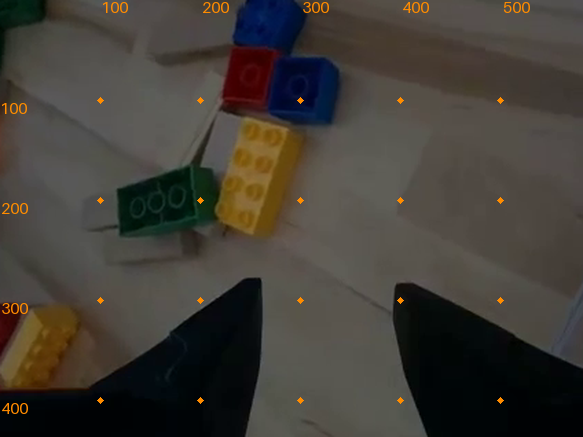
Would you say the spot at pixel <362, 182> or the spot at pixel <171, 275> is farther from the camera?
the spot at pixel <171, 275>
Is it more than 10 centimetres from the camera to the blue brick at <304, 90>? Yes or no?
yes
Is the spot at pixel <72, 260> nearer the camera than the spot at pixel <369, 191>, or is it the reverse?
the spot at pixel <369, 191>
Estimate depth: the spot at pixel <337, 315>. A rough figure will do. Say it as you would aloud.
twenty-five centimetres
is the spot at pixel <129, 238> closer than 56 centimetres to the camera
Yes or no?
yes
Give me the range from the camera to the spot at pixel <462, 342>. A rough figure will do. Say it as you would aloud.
seven centimetres
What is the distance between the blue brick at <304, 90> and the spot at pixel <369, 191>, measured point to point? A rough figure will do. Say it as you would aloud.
seven centimetres
